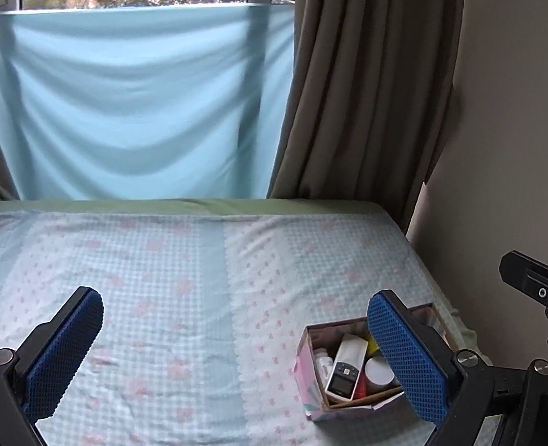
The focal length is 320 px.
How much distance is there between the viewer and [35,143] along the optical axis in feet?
3.086

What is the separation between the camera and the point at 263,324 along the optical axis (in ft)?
2.225

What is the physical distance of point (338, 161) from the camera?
107.0 cm

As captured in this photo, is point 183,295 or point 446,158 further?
point 446,158

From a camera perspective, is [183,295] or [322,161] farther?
[322,161]

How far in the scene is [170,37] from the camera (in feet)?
2.817

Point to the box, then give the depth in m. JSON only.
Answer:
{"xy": [308, 379], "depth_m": 0.530}

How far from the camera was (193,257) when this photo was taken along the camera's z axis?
80.1cm

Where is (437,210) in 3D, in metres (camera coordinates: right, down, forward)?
(0.599, -0.036, 1.045)

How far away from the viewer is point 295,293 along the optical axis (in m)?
0.755

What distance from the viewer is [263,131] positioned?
1.140m

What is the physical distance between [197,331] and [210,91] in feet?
2.561

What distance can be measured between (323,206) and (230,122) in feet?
1.463

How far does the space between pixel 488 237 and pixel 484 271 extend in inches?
4.11

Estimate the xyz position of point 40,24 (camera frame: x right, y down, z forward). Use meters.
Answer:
(-0.778, -0.670, 0.690)

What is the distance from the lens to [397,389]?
1.576ft

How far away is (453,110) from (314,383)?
0.940 meters

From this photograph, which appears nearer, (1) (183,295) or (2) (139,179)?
(1) (183,295)
